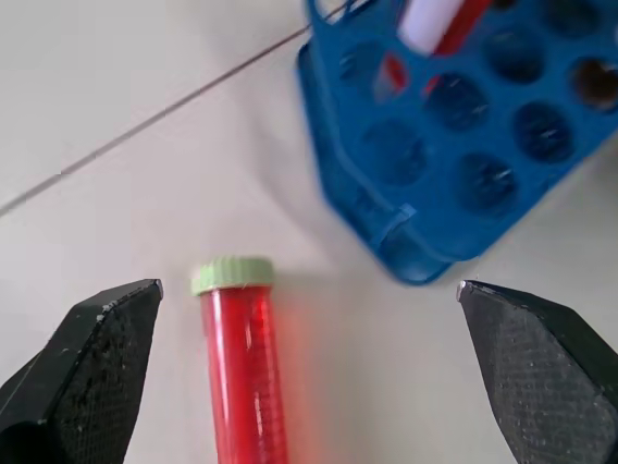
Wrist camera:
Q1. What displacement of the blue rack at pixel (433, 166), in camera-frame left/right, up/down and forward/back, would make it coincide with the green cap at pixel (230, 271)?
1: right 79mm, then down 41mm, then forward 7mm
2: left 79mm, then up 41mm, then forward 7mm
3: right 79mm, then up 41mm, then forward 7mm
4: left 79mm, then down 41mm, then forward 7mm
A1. 4

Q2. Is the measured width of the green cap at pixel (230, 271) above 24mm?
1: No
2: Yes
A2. 1

